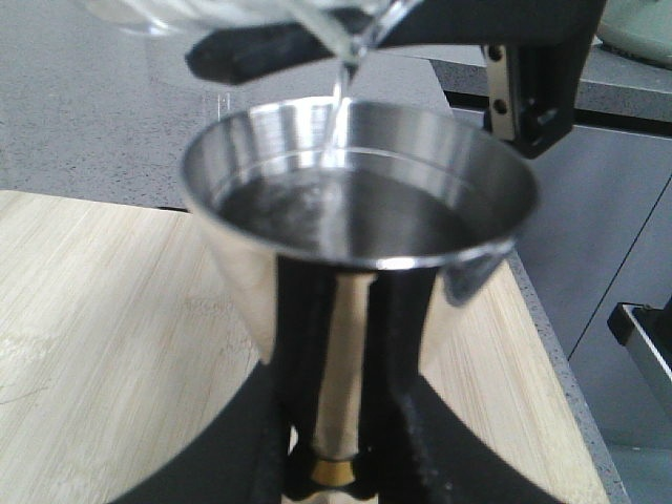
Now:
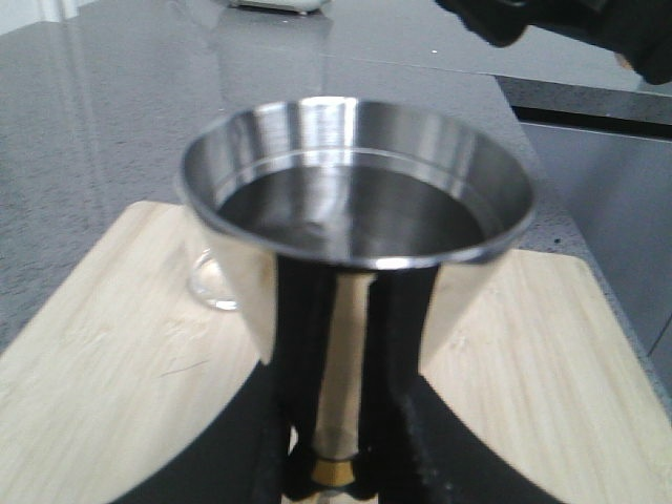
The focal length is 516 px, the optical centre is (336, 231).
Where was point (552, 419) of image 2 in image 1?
hidden
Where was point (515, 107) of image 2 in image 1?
[447, 92]
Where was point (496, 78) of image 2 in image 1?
[430, 62]
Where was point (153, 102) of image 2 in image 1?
[48, 78]
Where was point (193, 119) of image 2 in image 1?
[92, 98]
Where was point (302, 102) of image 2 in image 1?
moved
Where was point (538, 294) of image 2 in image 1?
hidden
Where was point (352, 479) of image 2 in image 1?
moved
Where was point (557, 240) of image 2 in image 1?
hidden
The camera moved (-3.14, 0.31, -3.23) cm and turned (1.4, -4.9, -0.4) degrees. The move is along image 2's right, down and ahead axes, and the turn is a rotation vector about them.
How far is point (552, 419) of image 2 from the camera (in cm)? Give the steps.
Same point in image 1: hidden, so can't triangulate
Estimated depth ≈ 21.4 cm
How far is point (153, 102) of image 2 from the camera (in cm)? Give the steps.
Same point in image 1: (48, 78)
Lens distortion: small
With the camera's turn undone = (48, 78) rotated by (-1.4, 4.9, 0.4) degrees = (106, 96)
Shift in x = 106 − 153 = -47 px
Pixels from centre = 106 − 336 = -230 px
Depth = (focal length × move right − pixels from centre × move ahead) ÷ shift = (516 × (-3.14) − (-230) × (-3.23)) ÷ (-47) = (-1620.24 − 742.9) ÷ (-47) = -2363.14 ÷ (-47) = 50.3 cm
